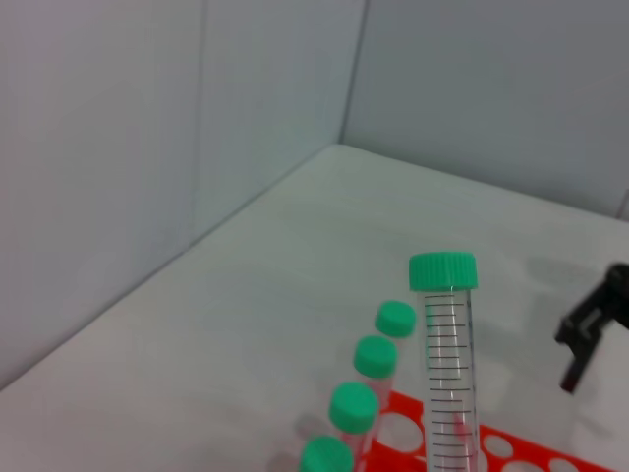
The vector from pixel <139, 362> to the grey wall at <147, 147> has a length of 15.5 centimetres.
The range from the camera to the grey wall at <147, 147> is 44.3 centimetres.
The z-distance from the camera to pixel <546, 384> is 46.6 centimetres.
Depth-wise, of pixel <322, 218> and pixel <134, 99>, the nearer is pixel <134, 99>.
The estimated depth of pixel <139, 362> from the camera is 42.2 centimetres.
